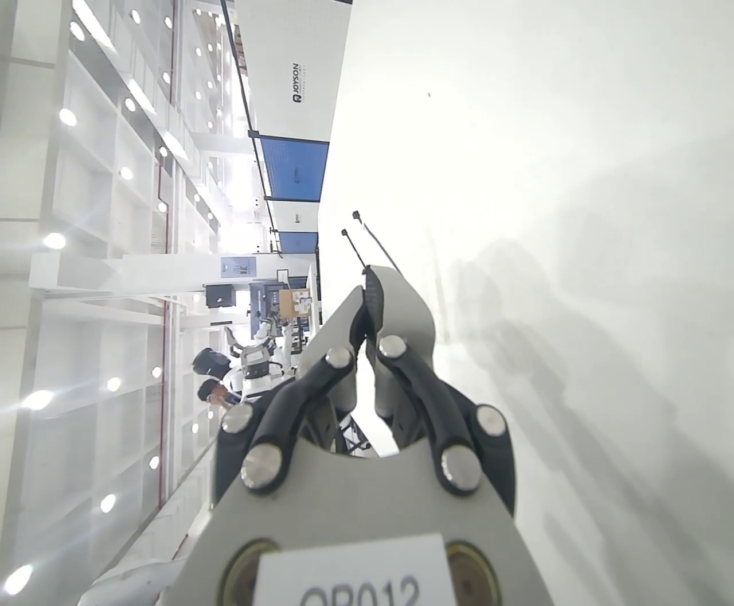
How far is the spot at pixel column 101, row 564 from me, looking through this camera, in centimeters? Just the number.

459.7

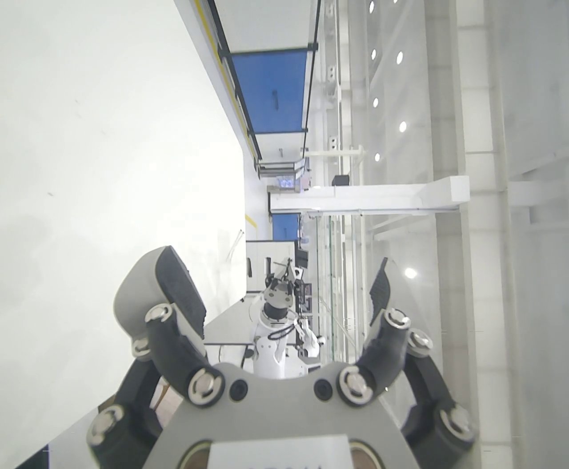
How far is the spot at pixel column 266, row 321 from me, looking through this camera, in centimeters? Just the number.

49.2

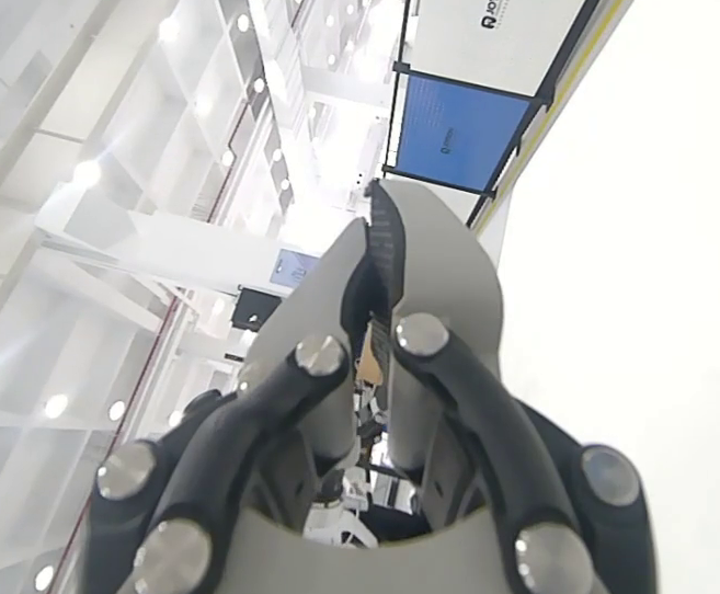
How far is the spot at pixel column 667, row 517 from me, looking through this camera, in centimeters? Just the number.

27.5

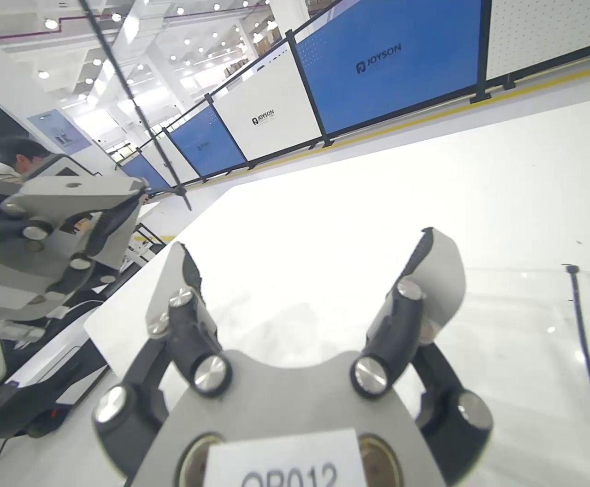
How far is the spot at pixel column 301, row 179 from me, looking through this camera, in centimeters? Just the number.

55.3

